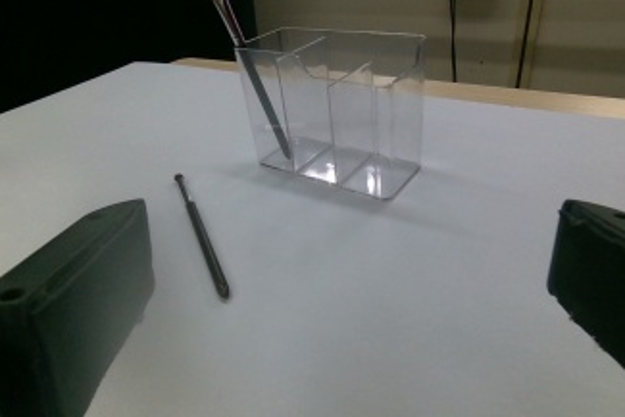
- check: width of the organizer seen at <331, 81> < 290 millimetres?
- Yes.
- depth of the organizer seen at <331, 81>
- About 267 millimetres.
